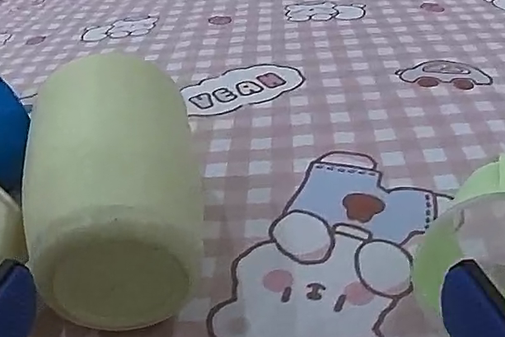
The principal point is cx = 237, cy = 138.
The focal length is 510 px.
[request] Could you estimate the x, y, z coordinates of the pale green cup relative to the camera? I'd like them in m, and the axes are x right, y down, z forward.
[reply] -0.041, 0.023, 0.157
